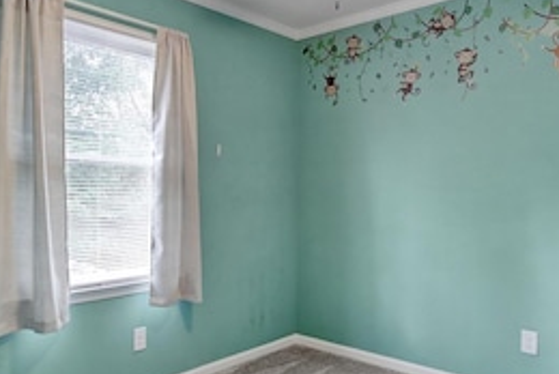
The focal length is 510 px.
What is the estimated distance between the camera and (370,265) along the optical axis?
11.9 feet

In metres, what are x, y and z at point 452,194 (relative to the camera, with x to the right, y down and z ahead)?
(1.07, 0.05, 3.29)

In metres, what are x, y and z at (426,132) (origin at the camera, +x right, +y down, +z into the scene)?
(0.94, -0.36, 3.40)

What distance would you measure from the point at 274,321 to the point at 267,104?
1.62 metres

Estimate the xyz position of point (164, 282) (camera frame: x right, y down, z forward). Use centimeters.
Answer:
(-69, 56, 294)

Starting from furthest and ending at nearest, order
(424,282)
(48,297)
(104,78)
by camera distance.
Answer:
(424,282), (104,78), (48,297)

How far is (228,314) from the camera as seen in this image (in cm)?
347

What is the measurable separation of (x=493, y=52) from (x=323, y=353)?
235cm

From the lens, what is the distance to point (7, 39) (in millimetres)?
2234

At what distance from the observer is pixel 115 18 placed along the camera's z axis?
277cm

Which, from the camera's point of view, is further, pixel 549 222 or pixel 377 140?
pixel 377 140

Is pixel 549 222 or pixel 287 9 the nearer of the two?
pixel 549 222

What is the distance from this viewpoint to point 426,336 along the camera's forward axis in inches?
133

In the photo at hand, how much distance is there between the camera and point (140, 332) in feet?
9.55

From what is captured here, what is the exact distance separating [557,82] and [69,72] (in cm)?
267

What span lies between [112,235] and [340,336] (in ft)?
6.14

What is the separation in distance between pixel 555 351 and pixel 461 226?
842 mm

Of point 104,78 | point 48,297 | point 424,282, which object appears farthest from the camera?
point 424,282

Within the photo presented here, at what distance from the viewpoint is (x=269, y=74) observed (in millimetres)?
3797

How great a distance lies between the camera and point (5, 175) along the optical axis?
7.25 feet

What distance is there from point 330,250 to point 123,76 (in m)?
1.94

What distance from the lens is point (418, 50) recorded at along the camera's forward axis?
3.44 metres

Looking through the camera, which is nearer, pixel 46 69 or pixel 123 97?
pixel 46 69
